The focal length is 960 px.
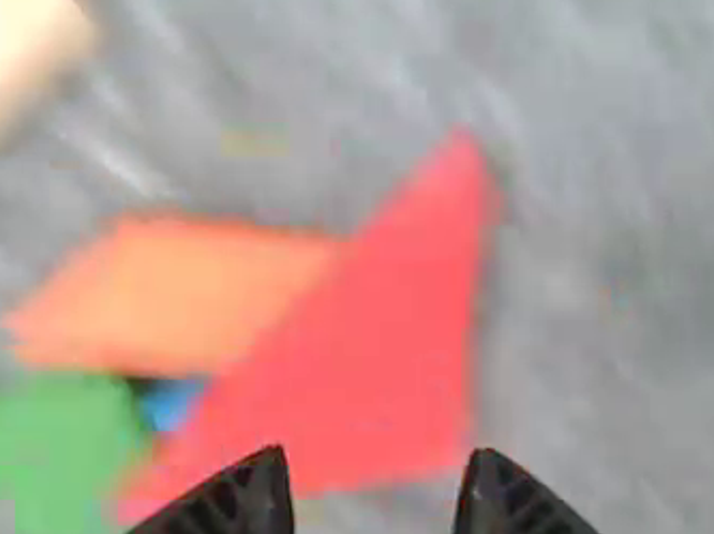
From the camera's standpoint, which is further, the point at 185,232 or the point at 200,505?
the point at 185,232

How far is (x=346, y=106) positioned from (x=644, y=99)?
0.181 feet

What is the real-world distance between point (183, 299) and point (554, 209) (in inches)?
2.88

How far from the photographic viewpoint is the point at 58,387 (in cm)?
19.1

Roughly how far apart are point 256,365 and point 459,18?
7.6 cm

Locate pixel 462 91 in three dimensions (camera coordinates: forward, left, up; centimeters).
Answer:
(17.9, -1.9, 3.2)

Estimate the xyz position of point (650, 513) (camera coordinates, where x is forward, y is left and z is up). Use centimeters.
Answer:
(21.2, -6.6, -5.5)

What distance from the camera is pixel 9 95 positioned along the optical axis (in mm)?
177

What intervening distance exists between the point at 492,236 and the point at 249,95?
53 millimetres

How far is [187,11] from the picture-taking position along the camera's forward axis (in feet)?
0.568

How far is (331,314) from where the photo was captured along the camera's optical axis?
0.189 m

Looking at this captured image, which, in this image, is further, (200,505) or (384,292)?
(384,292)

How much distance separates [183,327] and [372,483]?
5.5 centimetres

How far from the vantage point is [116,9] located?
17.3 centimetres

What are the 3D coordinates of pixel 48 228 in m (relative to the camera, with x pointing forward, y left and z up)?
(0.187, 0.059, 0.007)

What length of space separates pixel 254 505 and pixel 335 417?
0.083 metres

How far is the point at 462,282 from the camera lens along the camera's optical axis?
0.627ft

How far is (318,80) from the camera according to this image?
17.8 cm

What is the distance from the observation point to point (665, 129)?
182mm

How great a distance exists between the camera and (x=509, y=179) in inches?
7.27

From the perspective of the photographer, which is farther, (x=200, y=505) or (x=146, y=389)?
(x=146, y=389)
